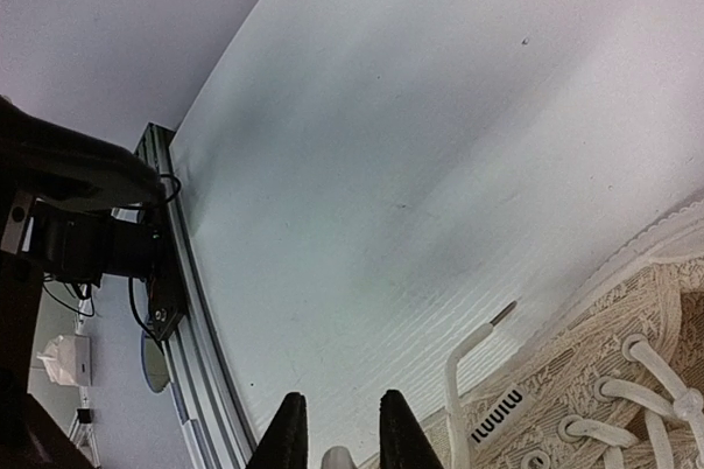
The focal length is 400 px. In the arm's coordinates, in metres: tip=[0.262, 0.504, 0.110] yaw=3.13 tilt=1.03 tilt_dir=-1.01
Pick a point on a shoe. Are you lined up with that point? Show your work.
Shoe: pixel (613, 394)
Where the gripper would land if it went straight down: (502, 367)
Gap right in the image ≈ 0.058 m
Gap up in the image ≈ -0.006 m
Image right, in the arm's axes = (cos(yaw), sin(yaw)) = (cos(3.13), sin(3.13)) = (-1.000, 0.012)
Image up, in the arm's axes = (-sin(yaw), cos(yaw)) = (-0.012, -1.000)
Move = gap right * image right + gap up * image up = 0.058 * (-1.000, 0.012) + (-0.006) * (-0.012, -1.000) = (-0.058, 0.007) m
Target = tip + move = (0.262, 0.504) + (-0.058, 0.007) = (0.204, 0.511) m
Distance to move = sqrt((-0.058)^2 + 0.007^2) = 0.058 m
Lined up (within 0.02 m)? 0.058 >= 0.02, so no
